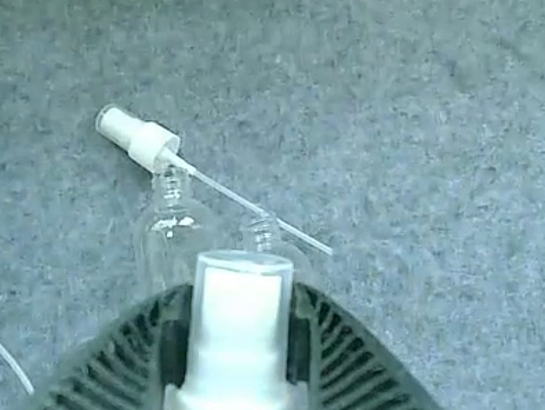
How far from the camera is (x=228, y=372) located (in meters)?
0.117

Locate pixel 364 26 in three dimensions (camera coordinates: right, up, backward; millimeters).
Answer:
(52, 100, -347)

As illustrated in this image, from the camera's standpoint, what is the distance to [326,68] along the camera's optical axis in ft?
1.121

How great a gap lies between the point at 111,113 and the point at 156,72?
39 mm

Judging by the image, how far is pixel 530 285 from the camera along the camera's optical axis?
0.310 metres

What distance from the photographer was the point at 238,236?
32.0 centimetres

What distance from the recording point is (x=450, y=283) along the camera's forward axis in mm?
312

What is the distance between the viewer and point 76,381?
0.095 metres

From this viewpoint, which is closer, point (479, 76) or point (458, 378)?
point (458, 378)

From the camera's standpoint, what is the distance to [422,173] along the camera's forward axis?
32.6cm

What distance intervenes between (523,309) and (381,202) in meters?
0.086

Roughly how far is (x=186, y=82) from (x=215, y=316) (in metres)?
0.243

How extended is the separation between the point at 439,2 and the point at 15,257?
269 mm

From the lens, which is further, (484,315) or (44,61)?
(44,61)

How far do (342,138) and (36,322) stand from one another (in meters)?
0.183

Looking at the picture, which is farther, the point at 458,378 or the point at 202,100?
the point at 202,100

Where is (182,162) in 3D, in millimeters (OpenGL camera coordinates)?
(-46, 22, -319)

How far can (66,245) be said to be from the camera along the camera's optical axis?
12.69 inches

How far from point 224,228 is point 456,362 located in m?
0.131

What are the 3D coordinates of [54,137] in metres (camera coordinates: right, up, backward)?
(-0.118, 0.037, -0.337)

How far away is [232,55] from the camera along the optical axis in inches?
13.58
